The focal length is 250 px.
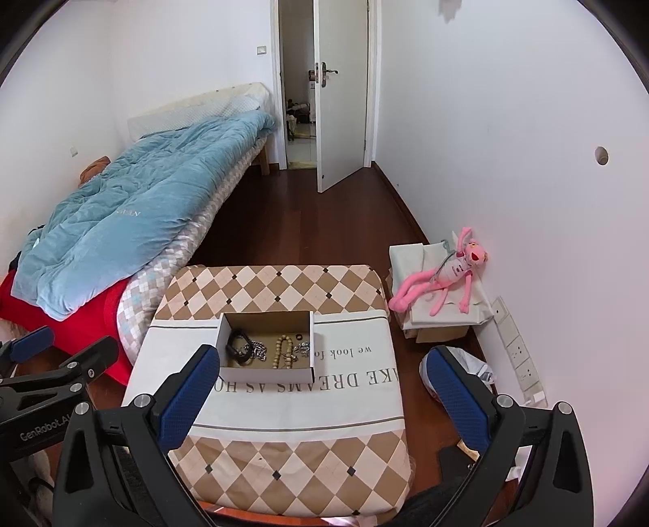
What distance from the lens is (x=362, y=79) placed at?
1718 mm

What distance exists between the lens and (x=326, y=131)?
1.661 metres

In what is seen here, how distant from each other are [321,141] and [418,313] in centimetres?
144.1

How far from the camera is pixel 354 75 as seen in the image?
1598 millimetres

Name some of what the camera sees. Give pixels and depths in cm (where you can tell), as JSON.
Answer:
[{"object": "wooden bead string", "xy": [283, 350]}, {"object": "checkered table", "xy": [283, 283], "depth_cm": 62.8}, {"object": "open white cardboard box", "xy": [308, 346]}, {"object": "pink plush toy", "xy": [441, 276], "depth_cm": 92.6}, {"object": "blue quilt", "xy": [134, 214], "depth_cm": 60.0}, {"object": "silver chain", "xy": [257, 349]}]

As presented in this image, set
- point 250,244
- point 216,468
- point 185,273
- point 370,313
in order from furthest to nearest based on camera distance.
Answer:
point 250,244
point 185,273
point 370,313
point 216,468

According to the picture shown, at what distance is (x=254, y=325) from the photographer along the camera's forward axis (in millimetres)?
501

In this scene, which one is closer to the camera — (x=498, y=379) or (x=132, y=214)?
(x=132, y=214)

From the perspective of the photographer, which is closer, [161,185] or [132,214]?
[132,214]

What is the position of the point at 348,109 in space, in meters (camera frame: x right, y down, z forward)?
(0.217, -1.395, 1.764)

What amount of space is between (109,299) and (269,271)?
0.478m

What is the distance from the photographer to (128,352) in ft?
1.683

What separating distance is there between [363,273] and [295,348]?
0.274 m

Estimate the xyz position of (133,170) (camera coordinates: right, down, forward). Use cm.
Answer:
(-125.8, -69.8, 119.7)

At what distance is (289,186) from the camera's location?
2.120 metres

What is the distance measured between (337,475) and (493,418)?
38.1 centimetres

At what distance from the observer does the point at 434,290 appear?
949mm

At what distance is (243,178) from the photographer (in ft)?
7.533
